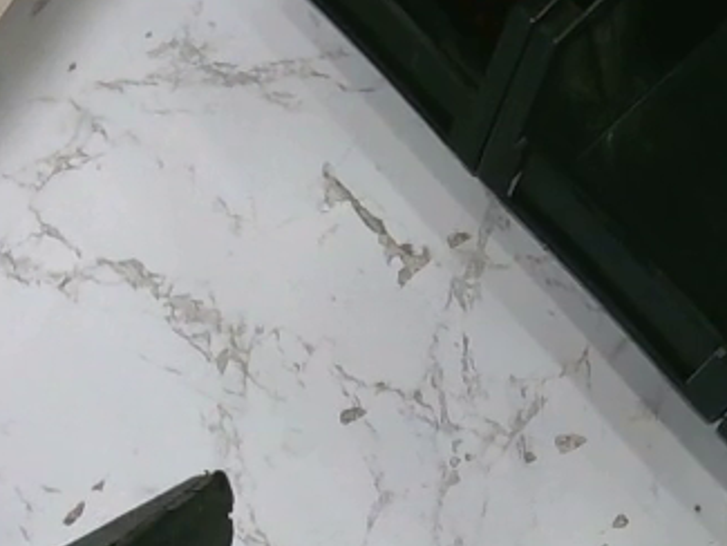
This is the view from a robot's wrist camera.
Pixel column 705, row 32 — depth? 32.2 cm.
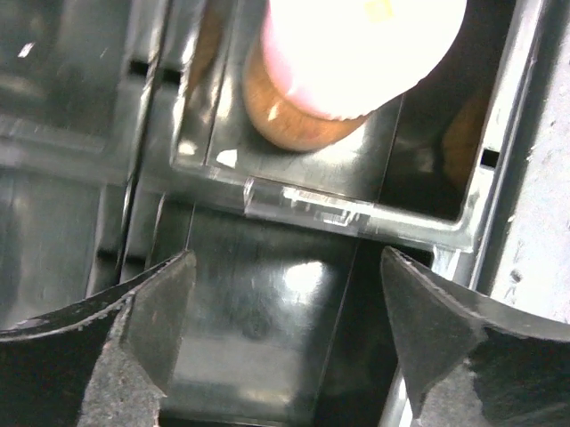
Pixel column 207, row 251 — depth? 20.1 cm.
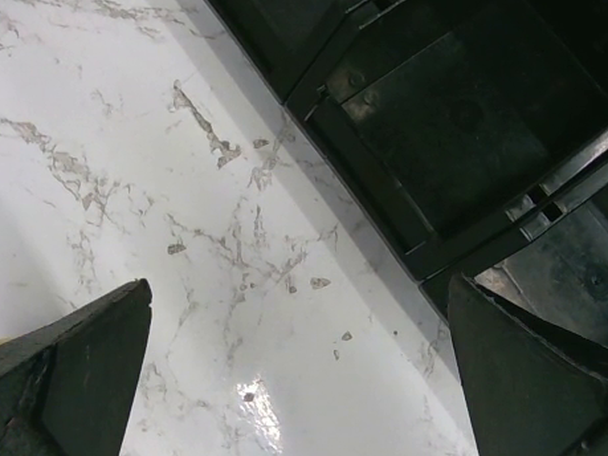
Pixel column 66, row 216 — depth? 30.5 cm.
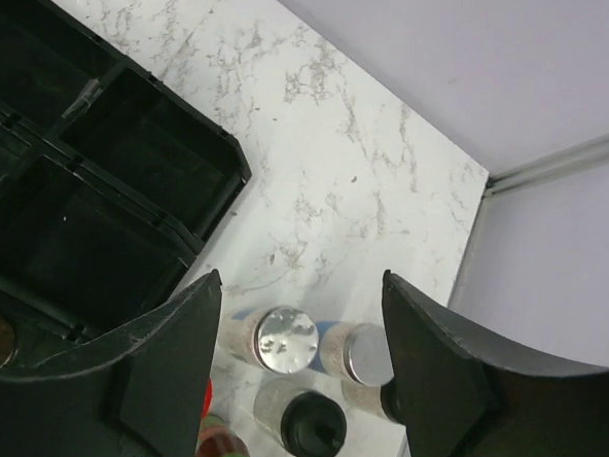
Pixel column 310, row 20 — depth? 61.1 cm.
